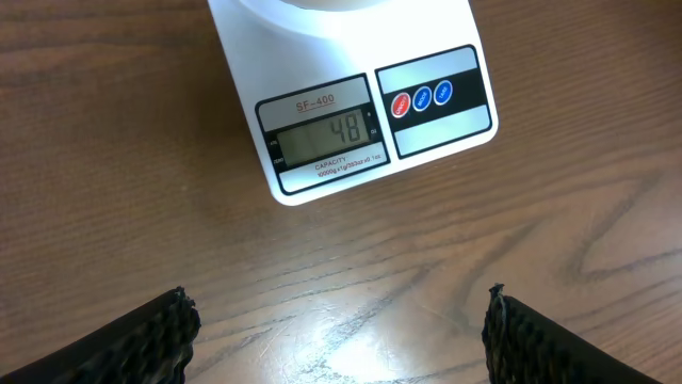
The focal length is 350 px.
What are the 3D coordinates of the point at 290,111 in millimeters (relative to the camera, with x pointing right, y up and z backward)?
(-30, 46, -196)

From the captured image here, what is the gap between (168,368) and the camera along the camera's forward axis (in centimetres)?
8.5

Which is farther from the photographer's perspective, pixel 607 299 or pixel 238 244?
pixel 607 299

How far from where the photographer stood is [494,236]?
0.238 m

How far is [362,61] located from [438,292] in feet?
0.508

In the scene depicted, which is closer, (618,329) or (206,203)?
(206,203)

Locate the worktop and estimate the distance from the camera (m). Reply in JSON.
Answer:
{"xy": [96, 161], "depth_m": 0.196}

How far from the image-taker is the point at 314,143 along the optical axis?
201 mm

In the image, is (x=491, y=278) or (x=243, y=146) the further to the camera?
(x=491, y=278)

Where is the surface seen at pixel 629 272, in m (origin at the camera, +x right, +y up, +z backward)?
(0.213, -0.060, -0.255)

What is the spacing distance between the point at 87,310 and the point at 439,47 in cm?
25.7

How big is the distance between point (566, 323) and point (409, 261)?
12.7 centimetres

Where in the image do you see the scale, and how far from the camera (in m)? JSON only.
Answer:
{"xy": [320, 65], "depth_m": 0.198}

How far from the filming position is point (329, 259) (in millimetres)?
218

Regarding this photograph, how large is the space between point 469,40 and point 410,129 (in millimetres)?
68

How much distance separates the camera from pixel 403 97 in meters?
0.209

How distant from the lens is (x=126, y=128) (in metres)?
0.200

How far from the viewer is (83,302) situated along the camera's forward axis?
19.3 cm

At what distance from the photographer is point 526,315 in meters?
0.080
